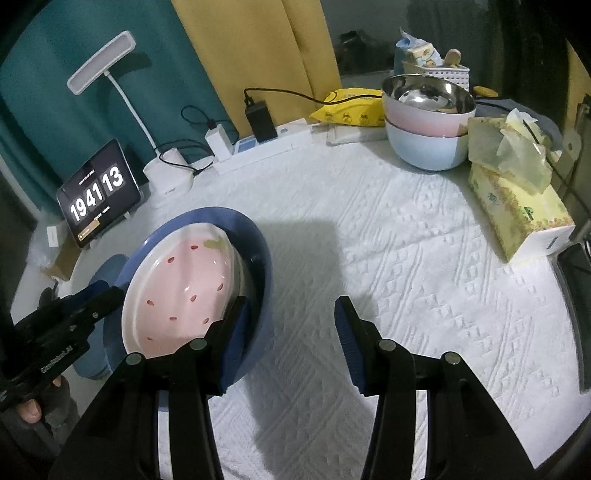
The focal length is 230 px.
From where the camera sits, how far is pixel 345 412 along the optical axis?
5.00 inches

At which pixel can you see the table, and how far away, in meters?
[406,258], 0.188 meters

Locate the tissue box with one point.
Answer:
(517, 218)

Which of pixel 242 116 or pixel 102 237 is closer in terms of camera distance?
pixel 242 116

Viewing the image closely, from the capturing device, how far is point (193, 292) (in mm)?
178

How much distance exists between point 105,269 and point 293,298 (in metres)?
0.316

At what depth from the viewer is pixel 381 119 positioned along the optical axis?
290mm

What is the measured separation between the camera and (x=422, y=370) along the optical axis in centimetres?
6.4

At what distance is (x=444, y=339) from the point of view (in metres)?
0.134

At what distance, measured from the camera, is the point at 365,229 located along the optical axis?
22.4 centimetres

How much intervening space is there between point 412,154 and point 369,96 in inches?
4.73

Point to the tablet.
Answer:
(98, 192)

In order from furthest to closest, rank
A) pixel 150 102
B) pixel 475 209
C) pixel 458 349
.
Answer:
pixel 150 102 → pixel 475 209 → pixel 458 349

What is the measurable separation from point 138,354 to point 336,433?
141 millimetres

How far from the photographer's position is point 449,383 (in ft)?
0.167

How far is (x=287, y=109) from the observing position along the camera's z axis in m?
0.376

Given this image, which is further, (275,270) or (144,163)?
(144,163)

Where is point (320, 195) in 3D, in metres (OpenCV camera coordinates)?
(0.035, -0.056, 0.276)

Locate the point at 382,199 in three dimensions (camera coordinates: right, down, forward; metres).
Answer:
(0.102, -0.047, 0.241)

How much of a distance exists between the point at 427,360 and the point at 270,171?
331 millimetres
